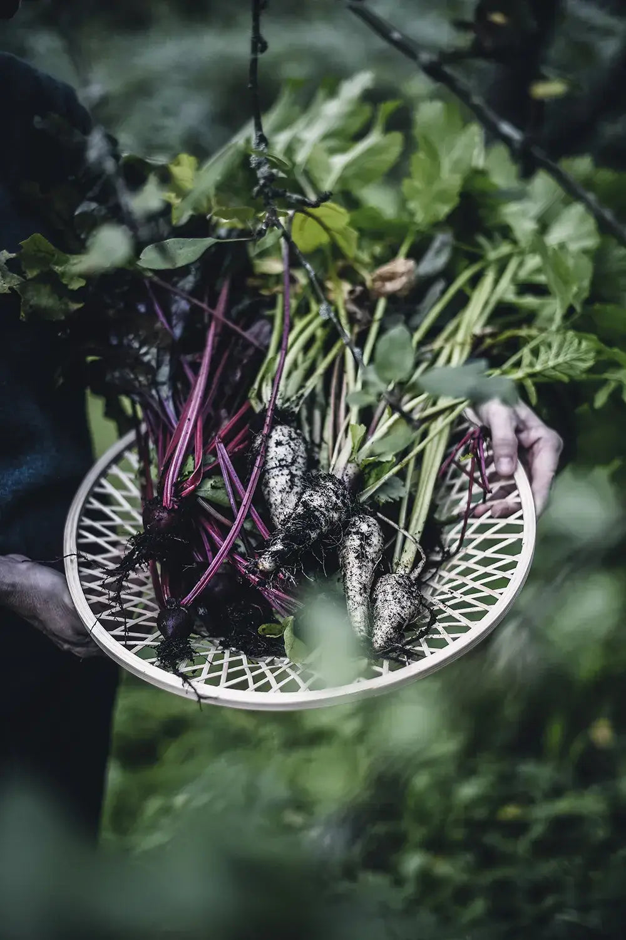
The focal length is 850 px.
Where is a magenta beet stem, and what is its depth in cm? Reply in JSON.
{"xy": [261, 449], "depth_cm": 76.0}
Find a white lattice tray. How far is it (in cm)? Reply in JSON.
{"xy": [279, 678], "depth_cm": 73.8}
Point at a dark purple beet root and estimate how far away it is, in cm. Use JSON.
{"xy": [174, 637], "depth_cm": 69.2}
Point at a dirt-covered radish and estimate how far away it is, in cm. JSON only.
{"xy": [360, 568], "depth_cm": 72.0}
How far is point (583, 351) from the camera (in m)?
0.801
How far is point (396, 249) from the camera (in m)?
0.954
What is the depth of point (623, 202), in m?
0.931
